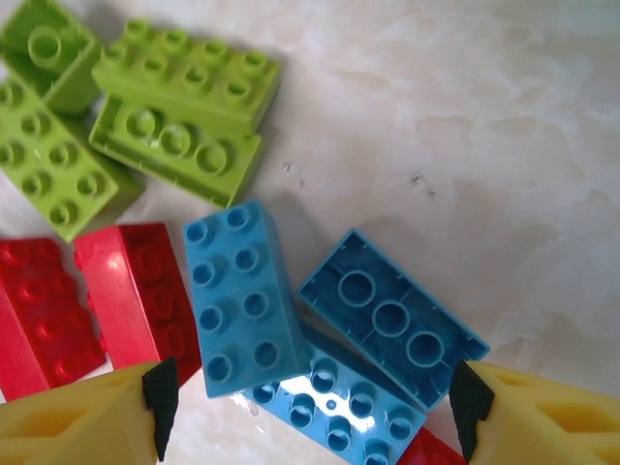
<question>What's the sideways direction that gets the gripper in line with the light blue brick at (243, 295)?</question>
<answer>left</answer>
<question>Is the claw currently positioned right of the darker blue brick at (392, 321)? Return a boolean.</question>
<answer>false</answer>
